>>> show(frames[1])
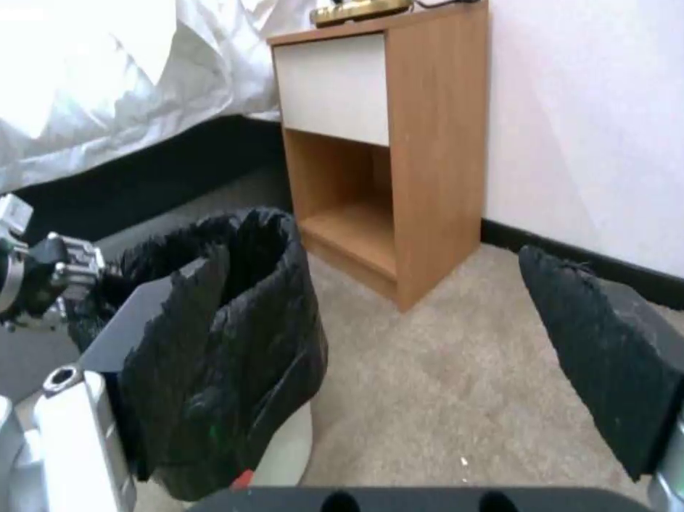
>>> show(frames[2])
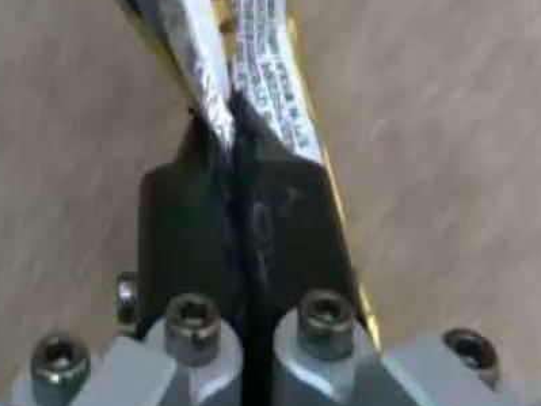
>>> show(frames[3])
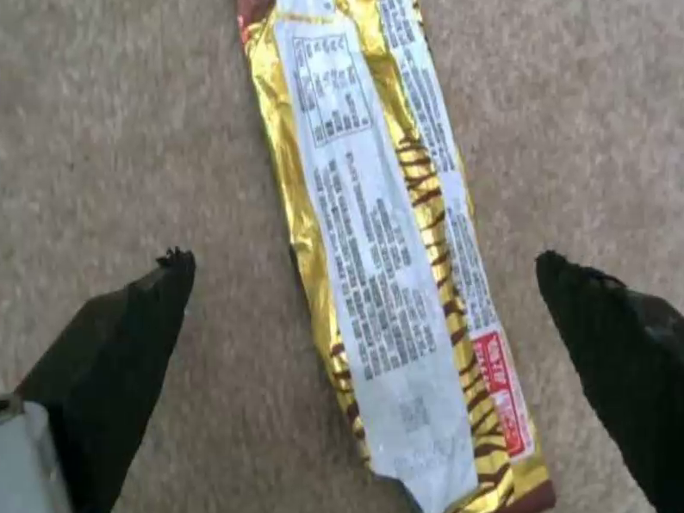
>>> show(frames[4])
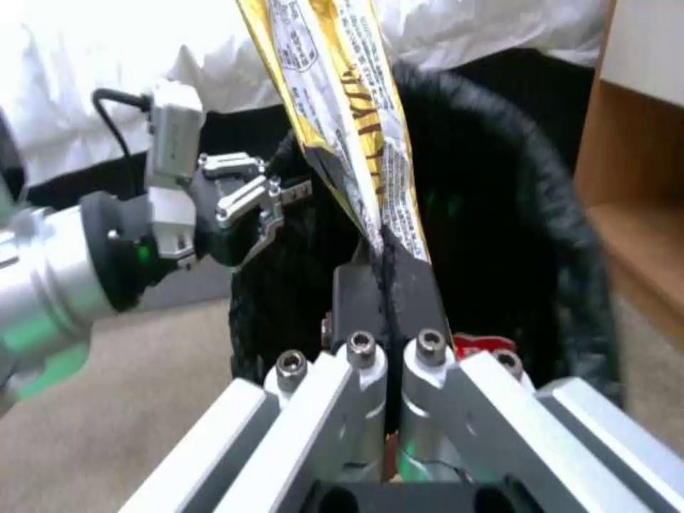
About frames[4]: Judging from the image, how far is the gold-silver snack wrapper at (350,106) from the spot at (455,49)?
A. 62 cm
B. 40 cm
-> A. 62 cm
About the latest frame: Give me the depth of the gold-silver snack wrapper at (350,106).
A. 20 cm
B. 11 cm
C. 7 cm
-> B. 11 cm
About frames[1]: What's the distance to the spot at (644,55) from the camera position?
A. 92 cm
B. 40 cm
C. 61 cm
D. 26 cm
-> C. 61 cm
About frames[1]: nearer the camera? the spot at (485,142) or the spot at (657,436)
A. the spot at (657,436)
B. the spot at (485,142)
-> A. the spot at (657,436)
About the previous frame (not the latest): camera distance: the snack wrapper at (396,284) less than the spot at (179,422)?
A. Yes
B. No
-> B. No
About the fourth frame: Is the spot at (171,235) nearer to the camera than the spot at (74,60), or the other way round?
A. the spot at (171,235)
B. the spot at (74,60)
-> A. the spot at (171,235)
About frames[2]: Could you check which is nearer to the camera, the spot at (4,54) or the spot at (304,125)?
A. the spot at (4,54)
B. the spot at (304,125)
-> B. the spot at (304,125)
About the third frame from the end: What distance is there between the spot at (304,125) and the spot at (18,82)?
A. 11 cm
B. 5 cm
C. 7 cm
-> A. 11 cm
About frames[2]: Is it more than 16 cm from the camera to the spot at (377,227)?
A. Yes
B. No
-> A. Yes
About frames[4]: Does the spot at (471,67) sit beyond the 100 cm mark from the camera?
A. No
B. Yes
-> A. No
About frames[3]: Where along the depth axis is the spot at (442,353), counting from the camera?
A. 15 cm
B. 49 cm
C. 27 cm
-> A. 15 cm
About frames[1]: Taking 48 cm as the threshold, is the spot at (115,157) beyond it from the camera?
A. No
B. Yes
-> B. Yes
